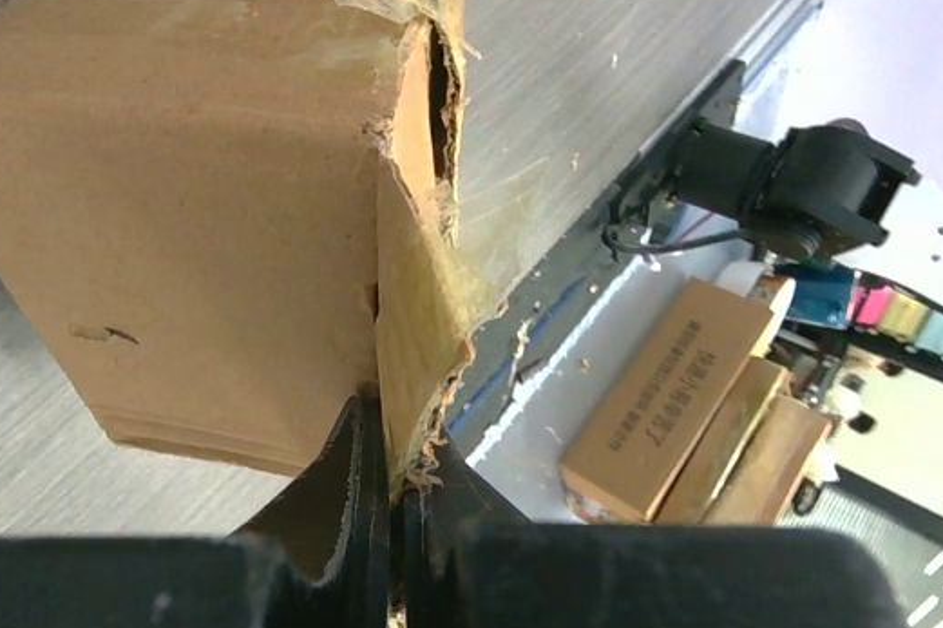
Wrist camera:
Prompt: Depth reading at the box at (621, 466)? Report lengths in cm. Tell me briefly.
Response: About 66.2 cm from the camera.

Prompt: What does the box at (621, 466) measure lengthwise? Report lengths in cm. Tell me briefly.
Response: Around 26.0 cm, longest side.

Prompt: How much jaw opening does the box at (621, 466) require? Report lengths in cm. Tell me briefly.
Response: Something like 9.2 cm.

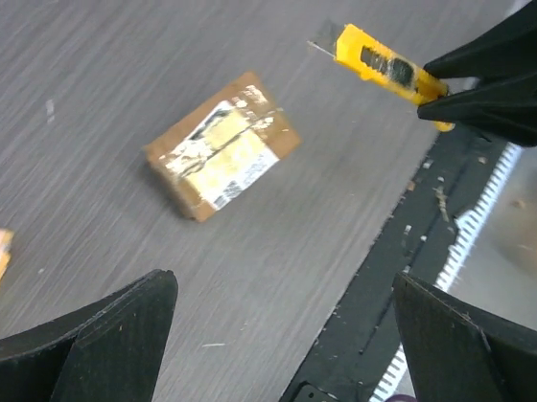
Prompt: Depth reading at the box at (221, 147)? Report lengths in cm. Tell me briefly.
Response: About 32.6 cm from the camera.

